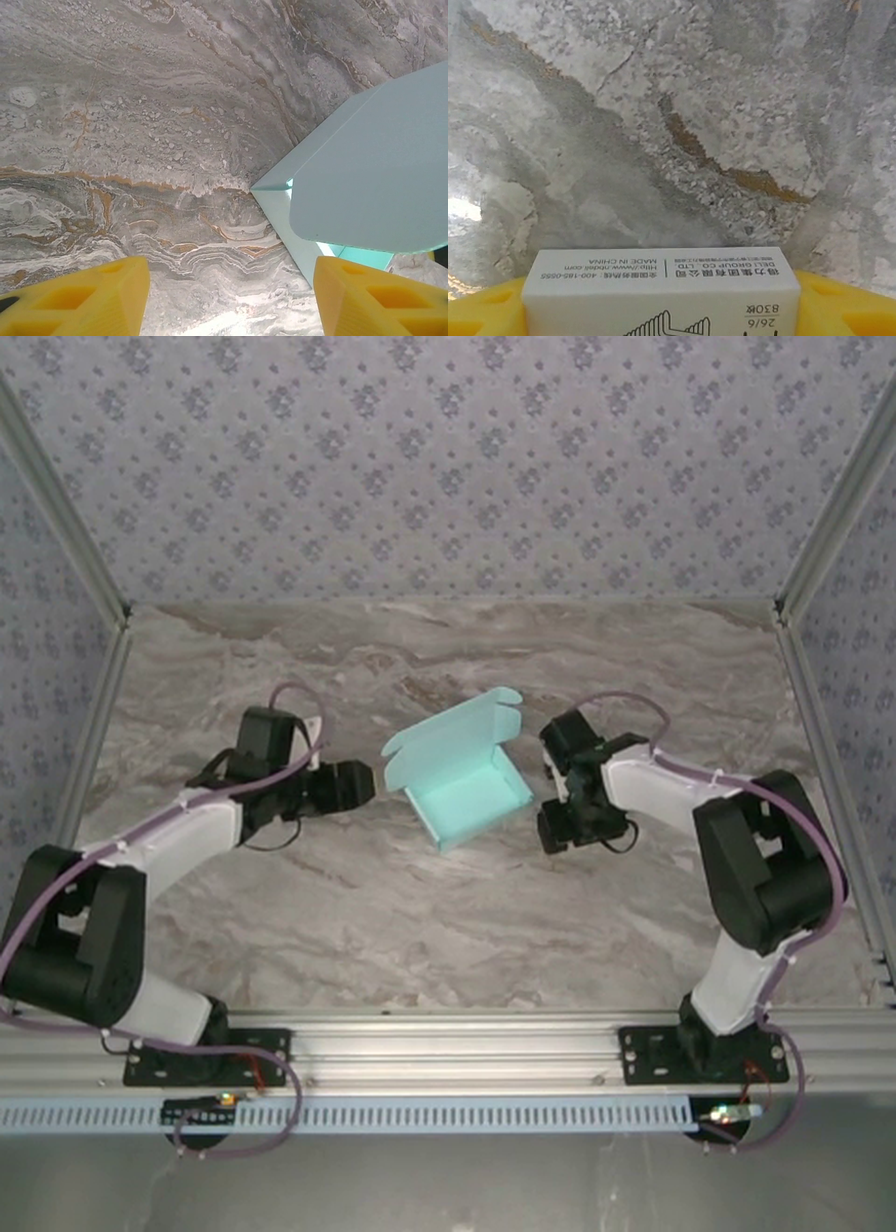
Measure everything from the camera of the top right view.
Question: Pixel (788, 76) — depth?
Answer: ~3 in.

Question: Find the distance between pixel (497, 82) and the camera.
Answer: ~3 in.

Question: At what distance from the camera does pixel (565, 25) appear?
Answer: ~3 in.

